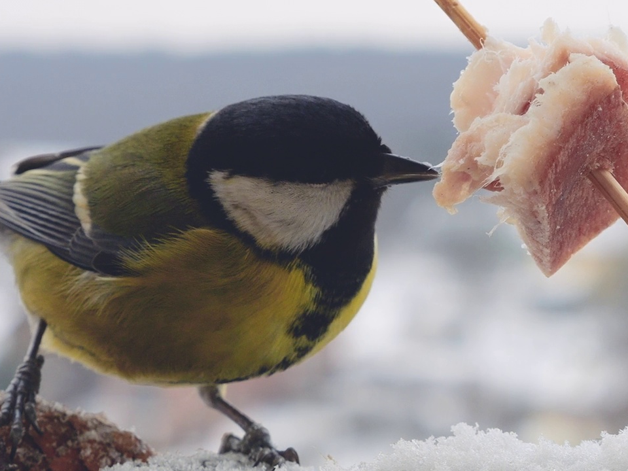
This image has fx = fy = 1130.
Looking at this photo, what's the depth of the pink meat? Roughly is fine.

8 inches

